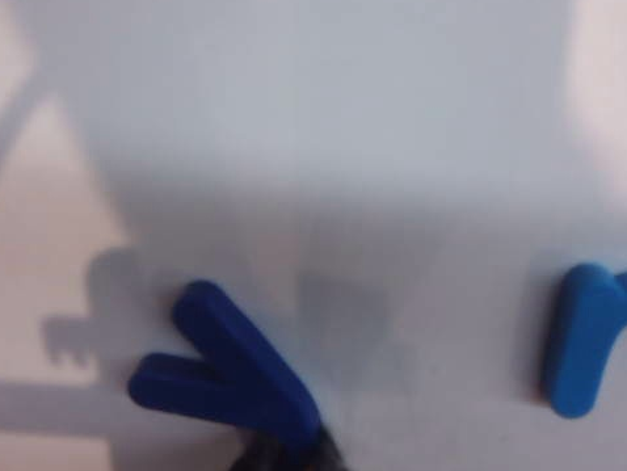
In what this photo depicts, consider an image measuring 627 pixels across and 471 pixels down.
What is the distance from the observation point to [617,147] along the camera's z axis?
76 mm

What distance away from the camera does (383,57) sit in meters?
0.074

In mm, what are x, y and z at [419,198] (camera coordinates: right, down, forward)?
(15, -5, 81)

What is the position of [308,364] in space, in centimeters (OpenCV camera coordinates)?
(-0.1, 2.0, 9.3)

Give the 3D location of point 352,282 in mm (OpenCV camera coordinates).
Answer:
(6, 7, 87)

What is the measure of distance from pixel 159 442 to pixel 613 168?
8.1cm

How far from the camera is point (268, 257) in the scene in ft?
0.285

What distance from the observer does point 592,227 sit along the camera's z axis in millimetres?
80

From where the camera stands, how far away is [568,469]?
0.315 feet

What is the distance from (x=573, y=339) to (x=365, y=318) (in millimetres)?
29

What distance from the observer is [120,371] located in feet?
0.318

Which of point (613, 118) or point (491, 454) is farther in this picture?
point (491, 454)

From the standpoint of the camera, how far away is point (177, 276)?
0.089 m

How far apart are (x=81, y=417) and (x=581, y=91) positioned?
90 millimetres

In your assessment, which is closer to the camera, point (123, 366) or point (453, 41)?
point (453, 41)

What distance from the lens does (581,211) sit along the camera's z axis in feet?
0.261

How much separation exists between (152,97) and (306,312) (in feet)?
0.122

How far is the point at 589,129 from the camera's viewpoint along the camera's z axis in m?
0.075

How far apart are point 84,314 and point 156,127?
0.032 m
